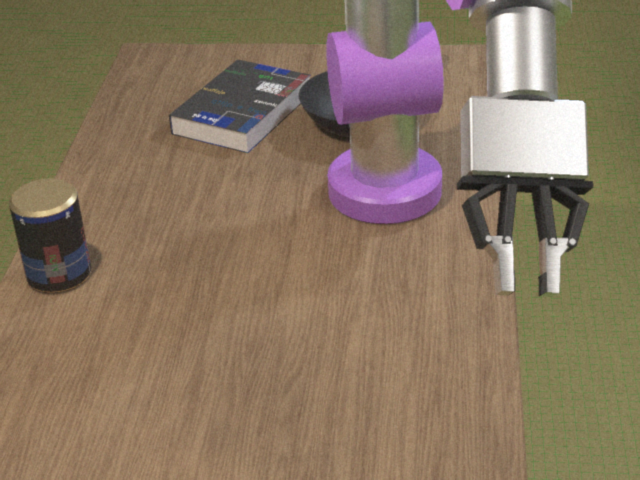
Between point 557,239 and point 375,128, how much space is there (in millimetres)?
493

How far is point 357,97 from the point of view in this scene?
1.321 meters

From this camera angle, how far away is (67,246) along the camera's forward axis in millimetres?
1298

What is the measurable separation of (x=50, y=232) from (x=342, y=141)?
45.3cm

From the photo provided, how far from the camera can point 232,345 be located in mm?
1242

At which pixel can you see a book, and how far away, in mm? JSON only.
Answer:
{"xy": [239, 106], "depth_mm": 1599}

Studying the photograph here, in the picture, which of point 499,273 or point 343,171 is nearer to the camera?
point 499,273

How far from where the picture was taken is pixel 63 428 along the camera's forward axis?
1.152m

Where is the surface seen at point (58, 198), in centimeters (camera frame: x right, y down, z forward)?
(-28.4, -4.5, 128.5)

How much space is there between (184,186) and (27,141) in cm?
160.8

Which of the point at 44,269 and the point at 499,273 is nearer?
the point at 499,273

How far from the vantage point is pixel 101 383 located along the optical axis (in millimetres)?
1202

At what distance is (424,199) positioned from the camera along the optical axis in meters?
1.407

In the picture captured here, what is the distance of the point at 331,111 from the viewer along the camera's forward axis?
162.8 centimetres

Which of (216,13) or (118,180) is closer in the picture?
(118,180)

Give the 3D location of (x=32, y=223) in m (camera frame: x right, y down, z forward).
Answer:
(-0.308, -0.018, 1.270)

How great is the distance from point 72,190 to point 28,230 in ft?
0.212

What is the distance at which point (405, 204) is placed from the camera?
1395 mm
